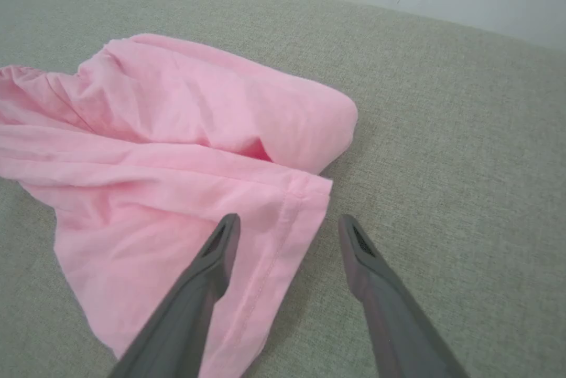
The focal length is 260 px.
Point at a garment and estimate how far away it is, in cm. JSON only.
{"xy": [165, 157], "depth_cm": 14.8}
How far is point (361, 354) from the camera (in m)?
0.139
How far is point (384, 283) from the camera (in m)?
0.076
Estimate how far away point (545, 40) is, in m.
0.314
